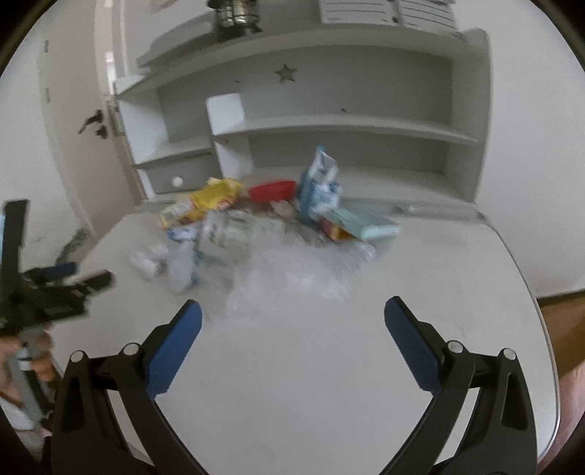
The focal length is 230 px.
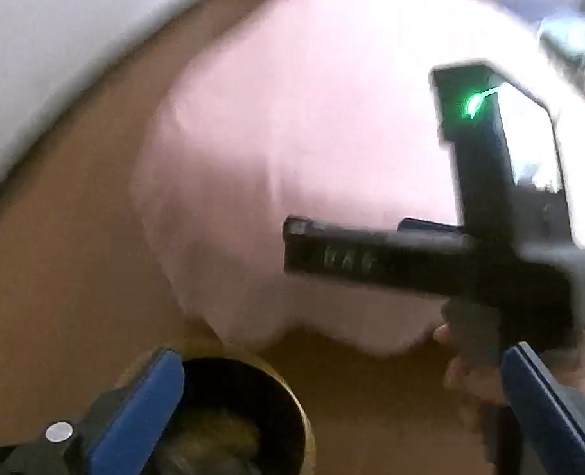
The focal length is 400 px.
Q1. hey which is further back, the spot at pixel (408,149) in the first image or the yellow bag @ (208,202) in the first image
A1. The spot at pixel (408,149) in the first image.

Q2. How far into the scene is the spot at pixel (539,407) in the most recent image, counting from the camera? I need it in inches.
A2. 3.1 inches.

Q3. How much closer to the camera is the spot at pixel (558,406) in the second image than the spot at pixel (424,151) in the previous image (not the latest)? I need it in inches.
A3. 15.4 inches.

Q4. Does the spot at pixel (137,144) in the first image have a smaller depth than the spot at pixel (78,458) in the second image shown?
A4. No.

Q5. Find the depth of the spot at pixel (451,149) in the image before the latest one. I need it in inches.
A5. 16.2 inches.

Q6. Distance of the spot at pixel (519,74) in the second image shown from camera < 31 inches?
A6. No.

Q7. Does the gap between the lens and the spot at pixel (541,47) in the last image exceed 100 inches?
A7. No.

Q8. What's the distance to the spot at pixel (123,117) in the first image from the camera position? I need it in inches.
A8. 14.9 inches.

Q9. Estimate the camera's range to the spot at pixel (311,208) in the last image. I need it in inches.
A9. 18.2 inches.

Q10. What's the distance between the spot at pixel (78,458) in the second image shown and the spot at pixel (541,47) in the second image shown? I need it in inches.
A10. 83.2 inches.

